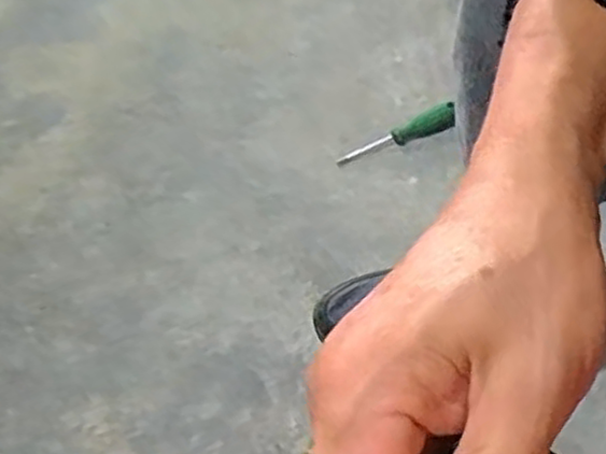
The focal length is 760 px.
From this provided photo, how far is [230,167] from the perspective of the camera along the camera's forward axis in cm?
91.0

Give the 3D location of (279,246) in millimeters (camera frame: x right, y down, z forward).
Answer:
(-19, 23, 859)

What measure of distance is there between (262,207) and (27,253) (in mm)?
243

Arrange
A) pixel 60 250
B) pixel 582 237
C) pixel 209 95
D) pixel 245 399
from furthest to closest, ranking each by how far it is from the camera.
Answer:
pixel 209 95
pixel 60 250
pixel 245 399
pixel 582 237

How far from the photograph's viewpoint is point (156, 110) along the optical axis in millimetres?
981

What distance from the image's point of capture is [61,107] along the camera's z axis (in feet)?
3.209

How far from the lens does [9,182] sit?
3.109ft

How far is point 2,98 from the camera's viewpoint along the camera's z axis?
3.272ft

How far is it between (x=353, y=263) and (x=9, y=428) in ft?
1.166

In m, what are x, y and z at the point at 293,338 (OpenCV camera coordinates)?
(-0.005, 0.115, 0.803)

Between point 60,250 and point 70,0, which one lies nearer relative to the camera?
point 60,250

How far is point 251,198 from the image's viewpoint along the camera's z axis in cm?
89.5

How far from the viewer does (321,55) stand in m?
0.993

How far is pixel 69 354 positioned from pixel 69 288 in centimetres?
7.1

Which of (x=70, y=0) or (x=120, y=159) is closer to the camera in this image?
(x=120, y=159)

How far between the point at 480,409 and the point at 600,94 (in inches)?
4.31

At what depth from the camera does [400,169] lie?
89.9cm

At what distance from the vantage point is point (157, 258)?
86.6cm

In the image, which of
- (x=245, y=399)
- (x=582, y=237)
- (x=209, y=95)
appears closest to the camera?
(x=582, y=237)

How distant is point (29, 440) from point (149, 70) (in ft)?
1.494

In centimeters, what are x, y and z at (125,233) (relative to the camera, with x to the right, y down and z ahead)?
(-17.9, 1.0, 89.7)

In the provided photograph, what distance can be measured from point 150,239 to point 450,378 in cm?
72.7
